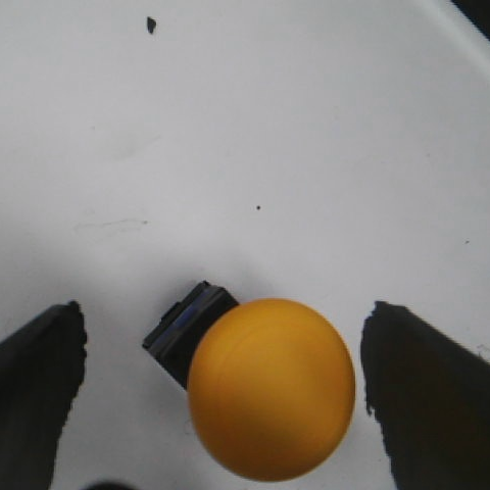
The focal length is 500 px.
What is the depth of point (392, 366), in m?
0.107
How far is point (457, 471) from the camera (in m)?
0.080
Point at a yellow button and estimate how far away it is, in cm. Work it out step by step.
Position in the image: (272, 385)
Opposite edges: (188, 389), (354, 389)
Apparent size = 354 − 188 = 166 px
Physical size ≈ 3.8 cm
Depth = focal length × physical size / apparent size = 500 × 3.8 / 166 = 11.4 cm
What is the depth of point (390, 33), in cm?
22.2
